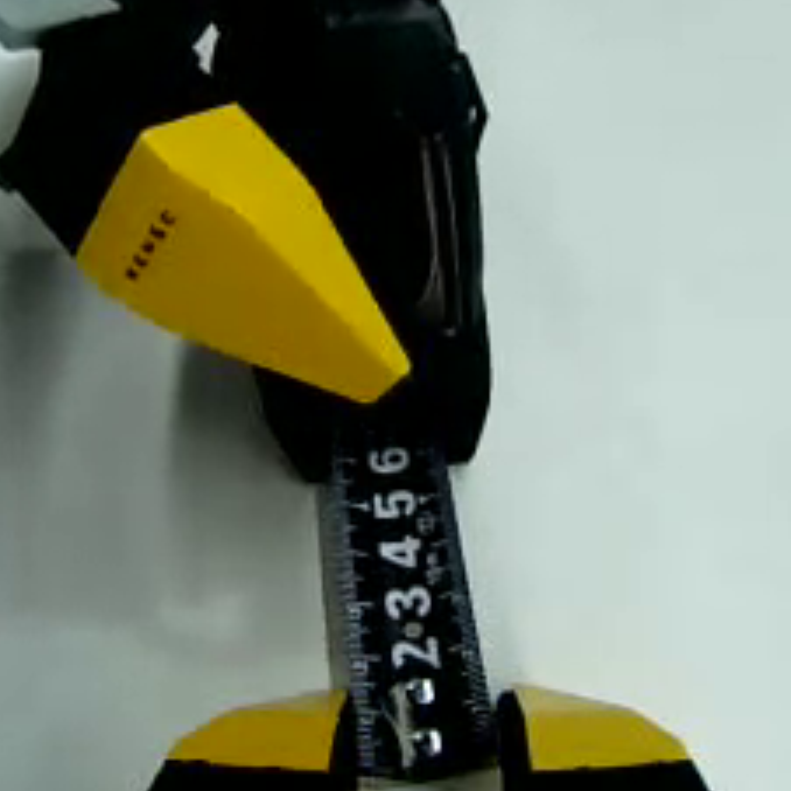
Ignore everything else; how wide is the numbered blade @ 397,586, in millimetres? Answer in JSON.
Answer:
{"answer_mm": 24}
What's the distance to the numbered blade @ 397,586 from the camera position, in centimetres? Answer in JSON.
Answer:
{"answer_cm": 12.3}
